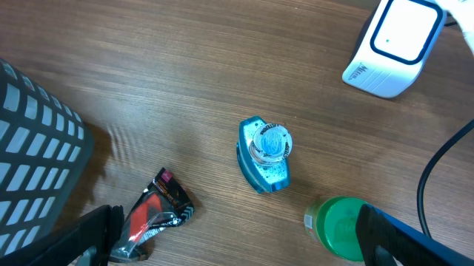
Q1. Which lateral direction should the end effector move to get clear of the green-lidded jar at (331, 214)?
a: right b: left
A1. b: left

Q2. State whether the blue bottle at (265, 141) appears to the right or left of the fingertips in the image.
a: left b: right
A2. b: right

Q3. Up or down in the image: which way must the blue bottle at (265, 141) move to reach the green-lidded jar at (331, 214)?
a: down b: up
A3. a: down

